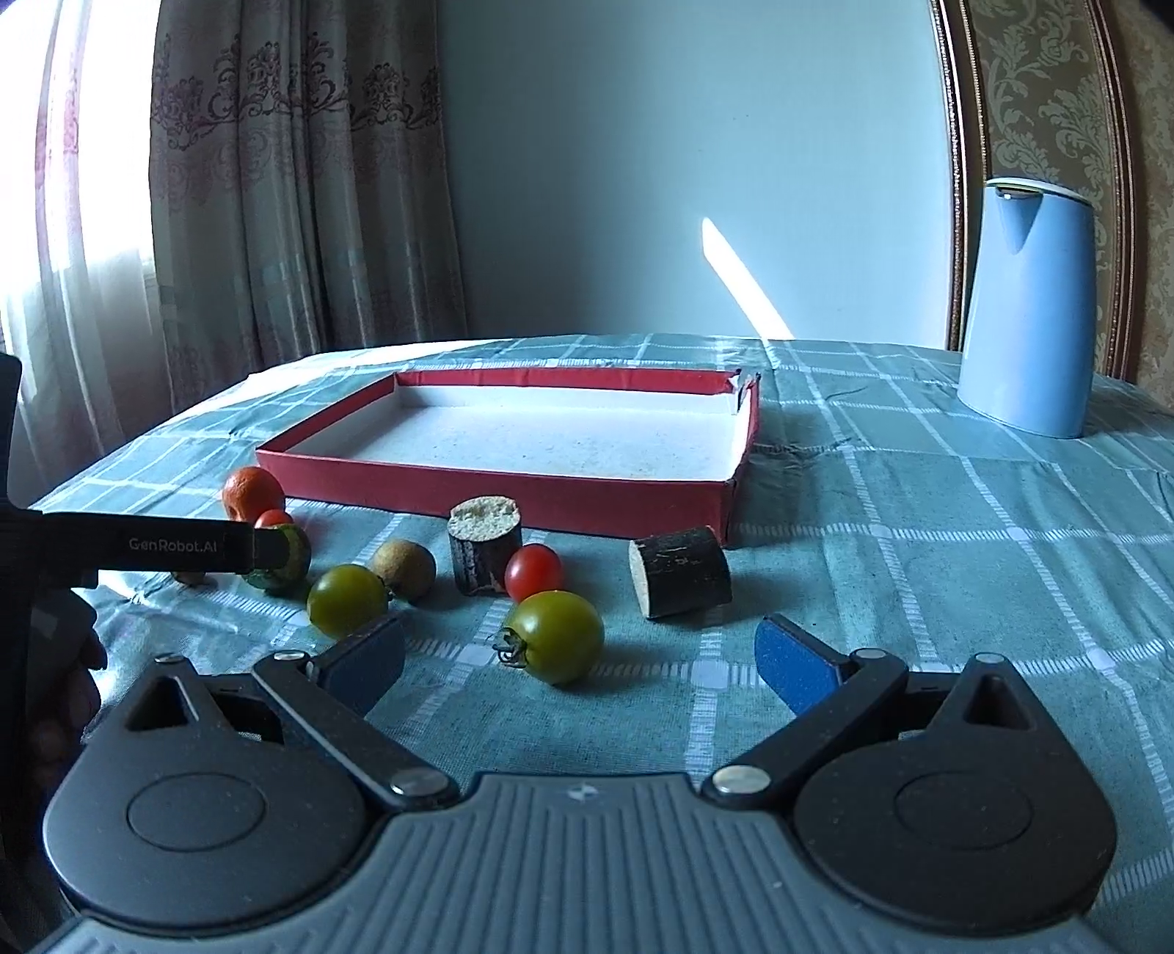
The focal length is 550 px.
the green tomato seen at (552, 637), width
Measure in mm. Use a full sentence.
To fit around the green tomato seen at (552, 637), the fingers should spread 34 millimetres.

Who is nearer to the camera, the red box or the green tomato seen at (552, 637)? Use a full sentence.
Of the red box and the green tomato seen at (552, 637), the one in front from the camera's view is the green tomato.

